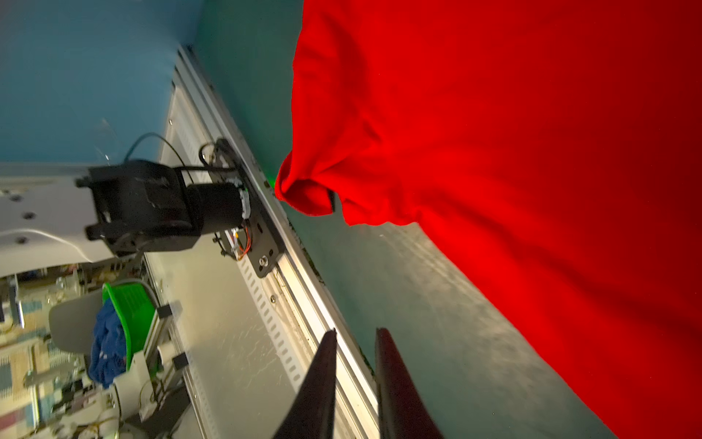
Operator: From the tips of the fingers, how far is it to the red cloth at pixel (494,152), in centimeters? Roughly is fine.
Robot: 14
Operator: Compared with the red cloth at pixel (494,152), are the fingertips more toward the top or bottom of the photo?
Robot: bottom
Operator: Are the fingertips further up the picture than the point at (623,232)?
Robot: no
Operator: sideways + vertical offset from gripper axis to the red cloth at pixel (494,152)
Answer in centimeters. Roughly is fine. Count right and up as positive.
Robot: 9, 4
